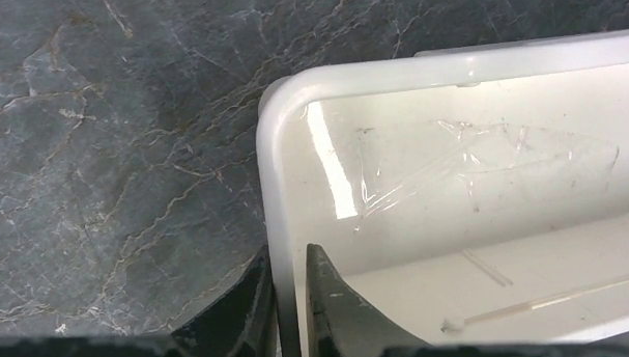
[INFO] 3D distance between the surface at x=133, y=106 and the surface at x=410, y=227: 0.113 m
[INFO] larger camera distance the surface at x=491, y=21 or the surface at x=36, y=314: the surface at x=491, y=21
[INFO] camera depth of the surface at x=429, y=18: 0.169 m
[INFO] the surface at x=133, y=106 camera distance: 0.147 m
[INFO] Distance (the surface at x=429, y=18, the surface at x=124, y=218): 0.132 m
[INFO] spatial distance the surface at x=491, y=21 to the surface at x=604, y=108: 0.066 m
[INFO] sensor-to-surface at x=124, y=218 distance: 0.155 m
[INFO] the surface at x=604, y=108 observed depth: 0.196 m
